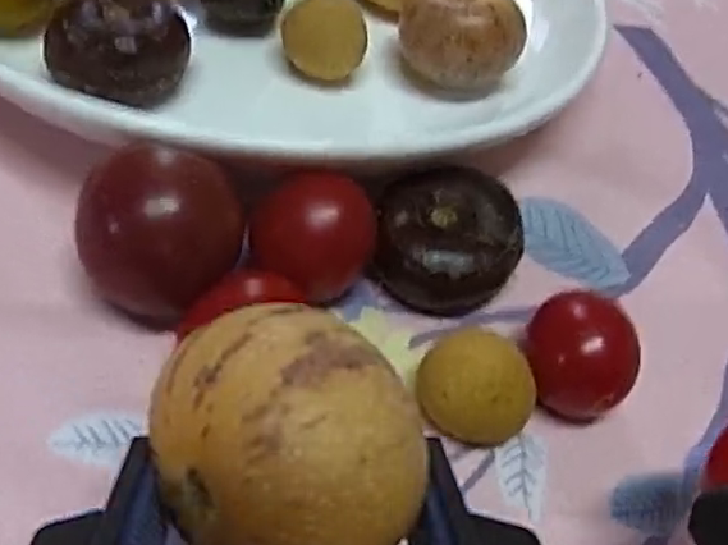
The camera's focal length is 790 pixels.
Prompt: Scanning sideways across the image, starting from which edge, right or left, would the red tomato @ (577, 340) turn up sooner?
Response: Right

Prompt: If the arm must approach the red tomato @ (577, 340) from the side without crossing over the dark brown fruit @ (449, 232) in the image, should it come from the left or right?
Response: Right

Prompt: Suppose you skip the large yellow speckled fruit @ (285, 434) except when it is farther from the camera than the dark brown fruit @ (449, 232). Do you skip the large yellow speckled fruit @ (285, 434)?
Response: Yes

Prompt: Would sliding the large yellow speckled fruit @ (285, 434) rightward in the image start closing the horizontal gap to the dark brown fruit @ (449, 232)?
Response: Yes

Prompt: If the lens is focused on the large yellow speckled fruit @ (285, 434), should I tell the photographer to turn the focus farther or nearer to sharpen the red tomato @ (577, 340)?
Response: Farther

